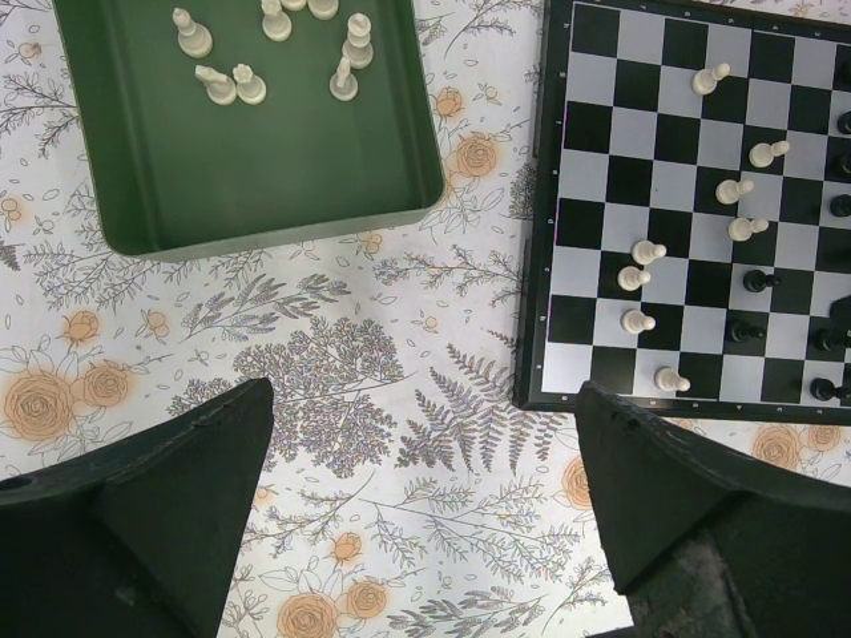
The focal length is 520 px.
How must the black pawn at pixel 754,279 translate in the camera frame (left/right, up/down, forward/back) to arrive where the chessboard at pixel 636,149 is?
Left 86 mm; up 86 mm; back 10 mm.
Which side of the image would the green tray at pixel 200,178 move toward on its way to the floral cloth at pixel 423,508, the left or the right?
Right.
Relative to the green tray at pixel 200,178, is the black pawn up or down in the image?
Down.
